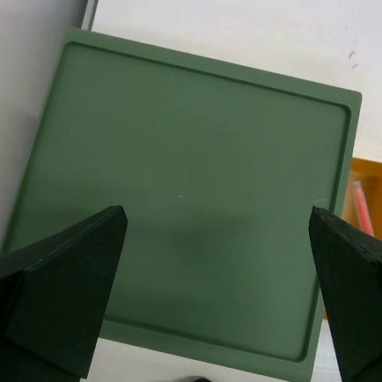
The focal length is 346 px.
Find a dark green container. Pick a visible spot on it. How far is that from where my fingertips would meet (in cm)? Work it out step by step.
Where the fingertips would meet: at (214, 214), depth ~ 14.9 cm
Dark green container: at (182, 207), depth ~ 21.4 cm
Ahead = object depth - fingertip depth = 21.4 - 14.9 = 6.5 cm
Right of the fingertips ~ -2.2 cm
Down from the fingertips ~ 0.4 cm
Total distance = sqrt(ahead**2 + right**2 + down**2) = sqrt(6.5**2 + (-2.2)**2 + 0.4**2) = 6.9 cm
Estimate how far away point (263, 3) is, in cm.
47.0
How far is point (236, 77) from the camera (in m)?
0.22
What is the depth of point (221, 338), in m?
0.20
